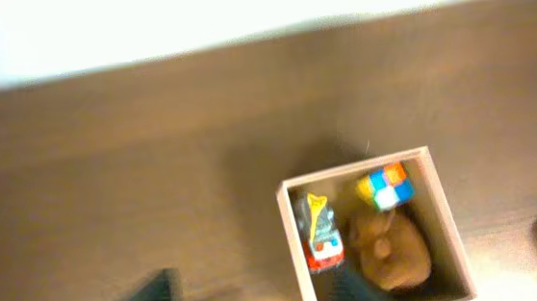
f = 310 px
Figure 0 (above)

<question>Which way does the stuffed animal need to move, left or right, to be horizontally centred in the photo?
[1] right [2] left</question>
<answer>2</answer>
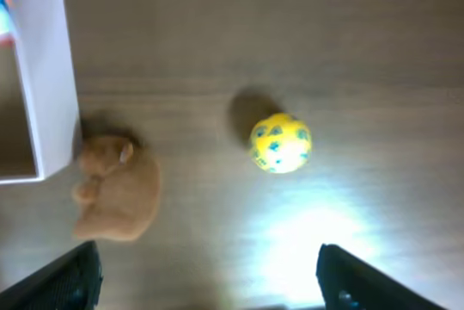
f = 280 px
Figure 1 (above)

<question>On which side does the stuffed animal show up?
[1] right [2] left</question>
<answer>2</answer>
